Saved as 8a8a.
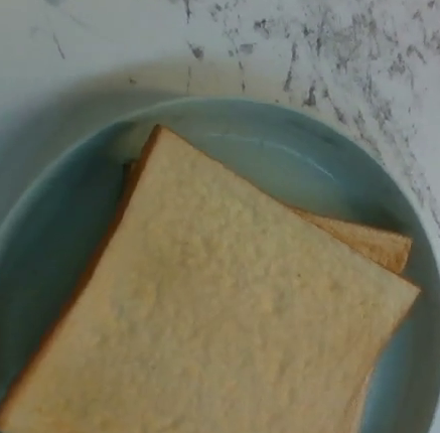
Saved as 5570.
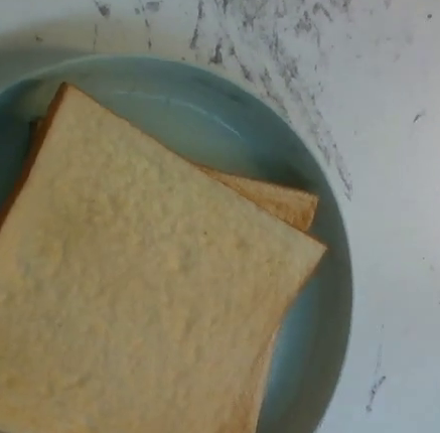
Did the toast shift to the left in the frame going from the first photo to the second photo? yes
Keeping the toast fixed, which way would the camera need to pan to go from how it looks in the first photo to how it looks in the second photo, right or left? right
